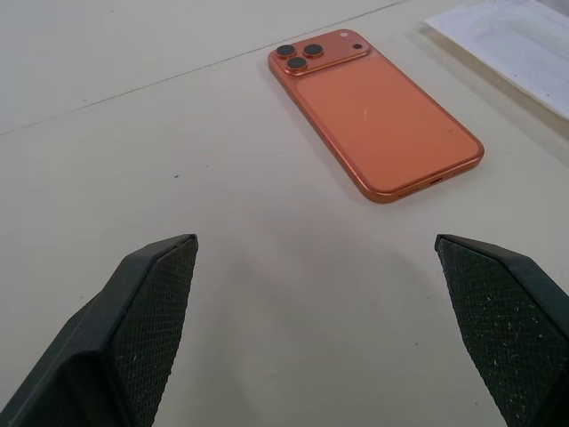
Pixel (180, 302) and pixel (475, 93): how much farther off is the second one?
[A] 138mm
[B] 262mm
-> [A] 138mm
Along the viewing direction, how far away is pixel (456, 143)?
[A] 189mm
[B] 345mm
-> [A] 189mm
In this image, which is closer: pixel (356, 187) or pixel (552, 23)?
[A] pixel (356, 187)
[B] pixel (552, 23)
-> [A] pixel (356, 187)
